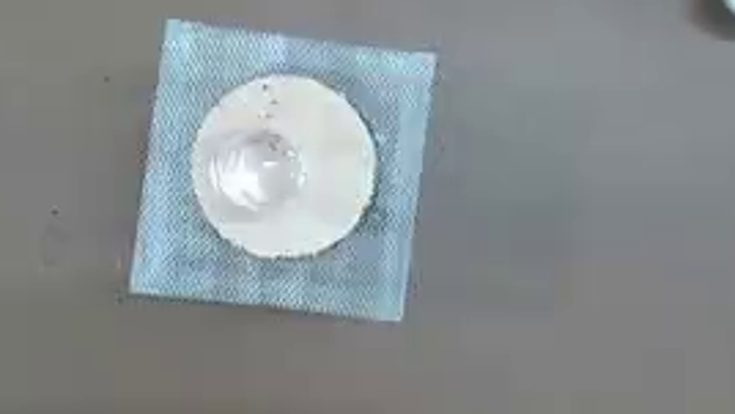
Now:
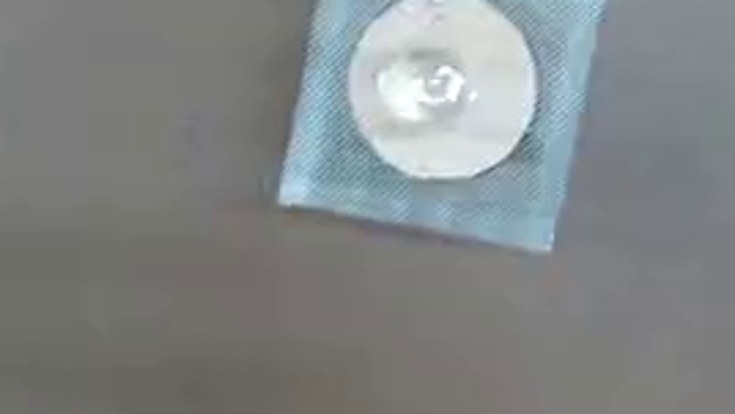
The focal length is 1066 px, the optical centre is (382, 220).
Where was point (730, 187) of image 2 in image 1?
[590, 241]
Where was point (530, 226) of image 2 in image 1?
[381, 295]
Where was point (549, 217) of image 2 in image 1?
[400, 286]
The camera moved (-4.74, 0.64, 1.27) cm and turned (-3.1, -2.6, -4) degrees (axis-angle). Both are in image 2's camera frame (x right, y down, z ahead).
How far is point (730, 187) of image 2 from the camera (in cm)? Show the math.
Same point in image 1: (590, 241)
Lens distortion: small
Without the rotation = (590, 241) rotated by (3.1, 2.6, 4) degrees = (641, 200)
Shift in x = 641 - 730 = -89 px
Pixels from centre = 641 - 382 = 259 px
Depth = (focal length * move right - pixels from centre * move ahead) / shift = (1066 * (-4.74) - 259 * 1.27) / (-89) = (-5052.84 - 328.93) / (-89) = -5381.77 / (-89) = 60.5 cm
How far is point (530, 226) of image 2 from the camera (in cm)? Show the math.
Same point in image 1: (381, 295)
Lens distortion: small
Without the rotation = (381, 295) rotated by (3.1, 2.6, 4) degrees = (426, 239)
Shift in x = 426 - 530 = -104 px
Pixels from centre = 426 - 382 = 44 px
Depth = (focal length * move right - pixels from centre * move ahead) / shift = (1066 * (-4.74) - 44 * 1.27) / (-104) = (-5052.84 - 55.88) / (-104) = -5108.72 / (-104) = 49.1 cm
